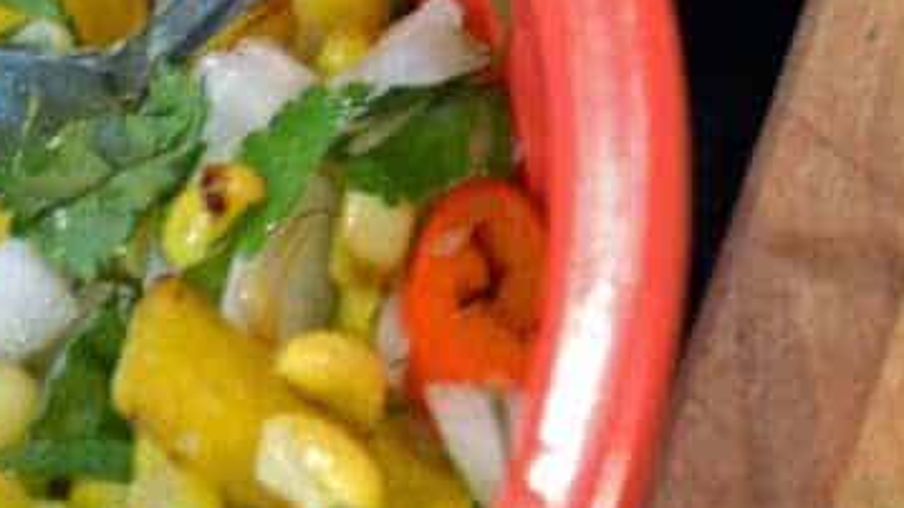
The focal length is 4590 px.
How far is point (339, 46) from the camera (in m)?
0.43
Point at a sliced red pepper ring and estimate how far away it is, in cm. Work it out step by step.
Pixel: (475, 286)
Edge pixels: (458, 382), (496, 183)
Size in the image = sqrt((496 - 458)^2 + (382 - 183)^2) = 203 px
Real size: about 1.8 cm
Distance = focal length * real size / size in the image = 4590 * 1.8 / 203 = 40.7 cm
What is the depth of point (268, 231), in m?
0.41
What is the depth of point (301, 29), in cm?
43.7
